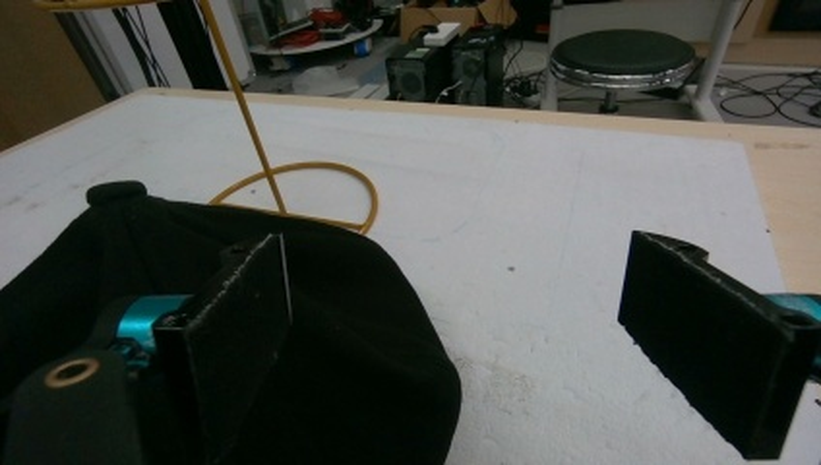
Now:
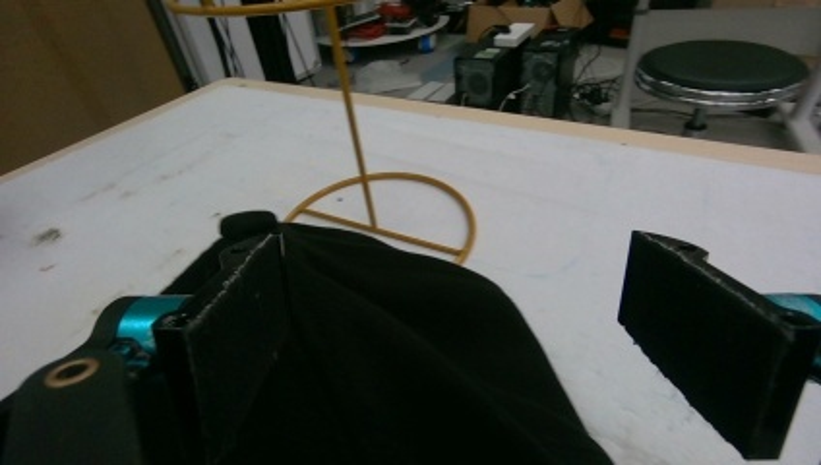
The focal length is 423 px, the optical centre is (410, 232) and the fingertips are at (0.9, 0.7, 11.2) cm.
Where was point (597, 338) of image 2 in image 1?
[479, 285]
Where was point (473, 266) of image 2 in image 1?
[373, 237]
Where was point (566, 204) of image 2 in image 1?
[461, 177]
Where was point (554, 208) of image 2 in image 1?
[450, 181]
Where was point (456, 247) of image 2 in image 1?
[358, 222]
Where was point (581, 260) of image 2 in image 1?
[470, 223]
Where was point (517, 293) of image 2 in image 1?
[411, 256]
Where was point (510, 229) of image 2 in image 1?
[409, 203]
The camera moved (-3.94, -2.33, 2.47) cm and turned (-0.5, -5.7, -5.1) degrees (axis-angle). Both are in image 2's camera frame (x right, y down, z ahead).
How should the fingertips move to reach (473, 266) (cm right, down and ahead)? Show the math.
Match in image 1: (373, 237)
Lens distortion: small
With the camera's turn undone = (373, 237) rotated by (0.5, 5.7, 5.1) degrees = (415, 232)
Disparity in x = 415 - 473 = -58 px
Pixels from centre = 415 - 410 = 5 px
Depth = (focal length * move right - pixels from centre * move ahead) / disparity = (423 * (-3.94) - 5 * 2.47) / (-58) = (-1666.62 - 12.35) / (-58) = -1678.97 / (-58) = 28.9 cm
Right of the camera = (x - centre x) * depth / focal length = (473 - 410) * 28.9 / 423 = 4.3 cm
Down from the camera = (y - centre y) * depth / focal length = (266 - 232) * 28.9 / 423 = 2.3 cm
Offset = (right, down, depth) - fingertips = (4.3, 2.3, 28.9) - (0.9, 0.7, 11.2) = (3.4, 1.6, 17.7) cm
Between the fingers? no
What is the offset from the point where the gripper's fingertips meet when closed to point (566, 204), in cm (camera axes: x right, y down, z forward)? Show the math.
Match in image 1: (461, 177)
Lens distortion: small
With the camera's turn undone = (461, 177) rotated by (0.5, 5.7, 5.1) degrees = (509, 179)
Disparity in x = 509 - 566 = -57 px
Pixels from centre = 509 - 410 = 99 px
Depth = (focal length * move right - pixels from centre * move ahead) / disparity = (423 * (-3.94) - 99 * 2.47) / (-57) = (-1666.62 - 244.53) / (-57) = -1911.15 / (-57) = 33.5 cm
Right of the camera = (x - centre x) * depth / focal length = (566 - 410) * 33.5 / 423 = 12.4 cm
Down from the camera = (y - centre y) * depth / focal length = (204 - 232) * 33.5 / 423 = -2.2 cm
Offset = (right, down, depth) - fingertips = (12.4, -2.2, 33.5) - (0.9, 0.7, 11.2) = (11.5, -2.9, 22.3) cm
Between the fingers? no
